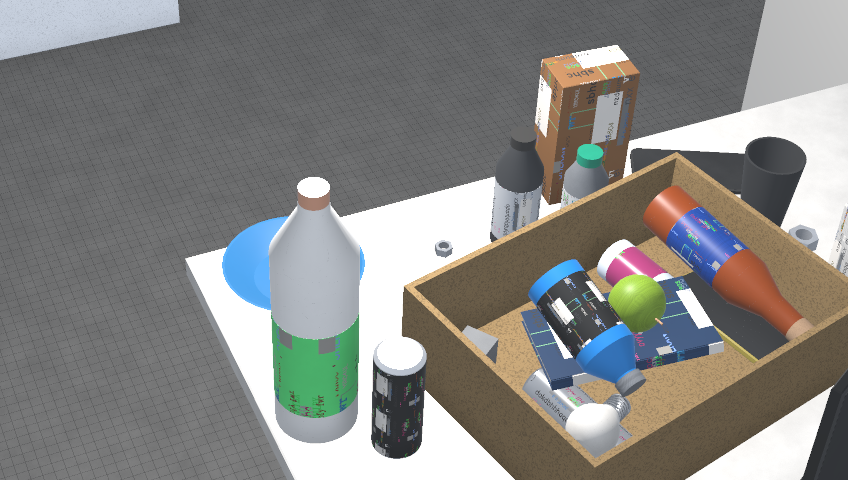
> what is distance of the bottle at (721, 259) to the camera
That's 5.4 feet.
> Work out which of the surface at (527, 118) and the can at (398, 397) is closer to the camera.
It looks like the can at (398, 397) is nearer.
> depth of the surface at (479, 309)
That's 5.5 feet.
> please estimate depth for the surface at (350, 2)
Roughly 11.1 feet.
